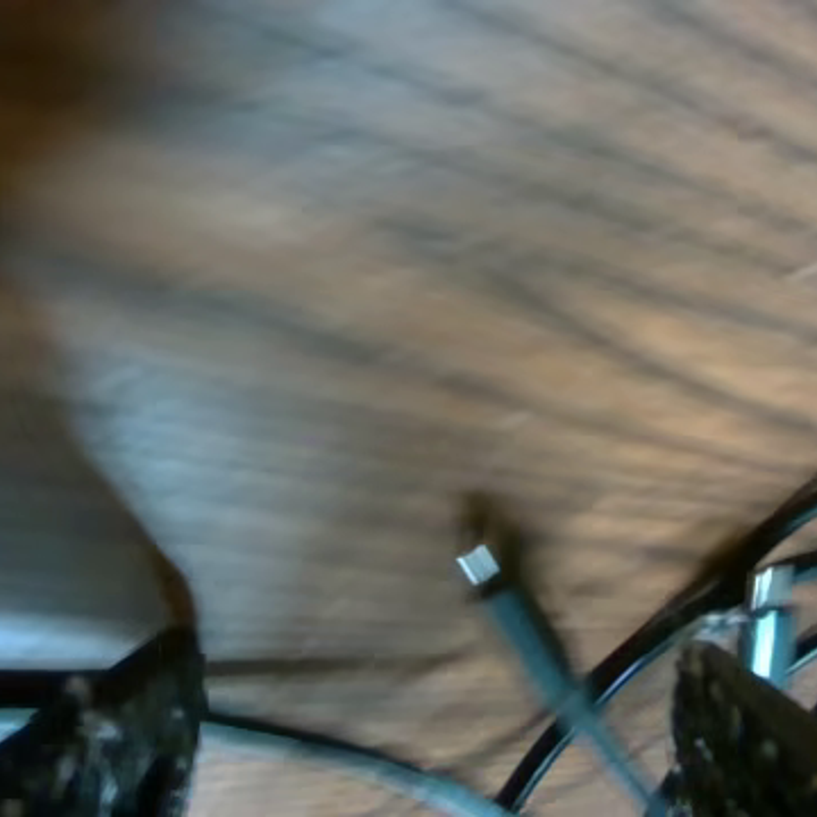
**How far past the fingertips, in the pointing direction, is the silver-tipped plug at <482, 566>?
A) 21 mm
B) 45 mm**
A

